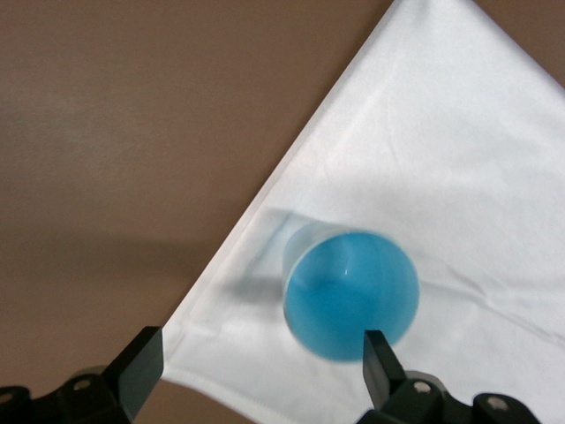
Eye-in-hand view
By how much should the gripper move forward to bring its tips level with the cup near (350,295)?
About 91 millimetres.
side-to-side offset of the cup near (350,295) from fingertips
Right 59 millimetres.
